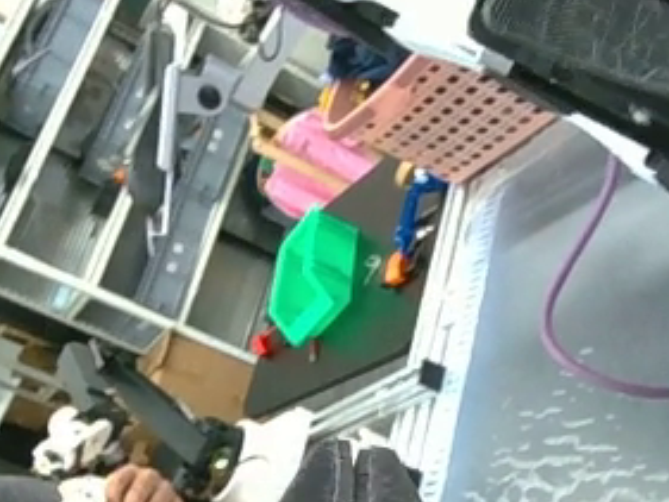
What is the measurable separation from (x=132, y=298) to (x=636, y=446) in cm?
348.7

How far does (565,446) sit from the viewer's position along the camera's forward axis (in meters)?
0.724

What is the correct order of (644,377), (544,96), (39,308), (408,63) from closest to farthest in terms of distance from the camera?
1. (544,96)
2. (644,377)
3. (408,63)
4. (39,308)

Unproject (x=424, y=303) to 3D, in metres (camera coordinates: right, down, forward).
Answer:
(0.104, 0.061, 1.072)

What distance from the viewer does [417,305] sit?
1122mm

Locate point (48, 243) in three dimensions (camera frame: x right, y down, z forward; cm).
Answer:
(-119.3, -2.3, 397.7)

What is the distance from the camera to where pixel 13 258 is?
3.780 m

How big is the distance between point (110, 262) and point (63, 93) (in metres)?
0.754

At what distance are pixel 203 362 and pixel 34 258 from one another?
0.812 meters

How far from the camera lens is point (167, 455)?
3.863 ft

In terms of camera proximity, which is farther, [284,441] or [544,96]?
[284,441]

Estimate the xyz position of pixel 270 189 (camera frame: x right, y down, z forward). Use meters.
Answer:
(-0.242, -0.228, 3.621)

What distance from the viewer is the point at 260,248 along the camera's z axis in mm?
4251

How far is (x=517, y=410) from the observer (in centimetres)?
80.8

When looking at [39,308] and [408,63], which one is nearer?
[408,63]

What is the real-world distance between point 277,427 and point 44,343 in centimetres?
312.4

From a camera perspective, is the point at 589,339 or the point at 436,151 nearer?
the point at 589,339

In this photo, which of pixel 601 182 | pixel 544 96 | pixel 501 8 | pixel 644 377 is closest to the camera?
pixel 501 8

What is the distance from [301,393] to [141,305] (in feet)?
8.927

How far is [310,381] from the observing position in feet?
4.348

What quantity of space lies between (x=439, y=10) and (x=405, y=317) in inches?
35.79

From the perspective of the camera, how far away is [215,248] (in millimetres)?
4187

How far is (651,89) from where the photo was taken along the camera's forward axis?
0.207 meters
